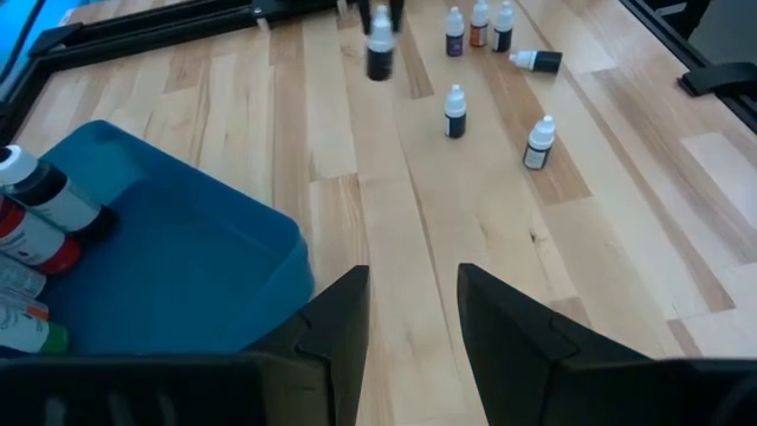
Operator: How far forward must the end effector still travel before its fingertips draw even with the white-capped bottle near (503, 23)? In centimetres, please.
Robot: 33.0cm
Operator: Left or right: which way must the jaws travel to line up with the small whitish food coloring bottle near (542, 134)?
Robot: right
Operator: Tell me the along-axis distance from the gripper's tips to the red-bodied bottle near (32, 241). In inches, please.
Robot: 6.7in
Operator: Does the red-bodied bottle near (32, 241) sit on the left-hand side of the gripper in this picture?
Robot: yep
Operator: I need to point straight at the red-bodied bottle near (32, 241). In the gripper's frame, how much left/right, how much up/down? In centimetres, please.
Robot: left: 27.9cm and down: 6.3cm
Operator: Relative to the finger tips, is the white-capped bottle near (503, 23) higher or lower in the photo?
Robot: higher
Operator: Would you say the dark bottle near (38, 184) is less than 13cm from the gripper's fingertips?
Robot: nope
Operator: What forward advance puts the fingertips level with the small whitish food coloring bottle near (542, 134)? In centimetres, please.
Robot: 19.4cm
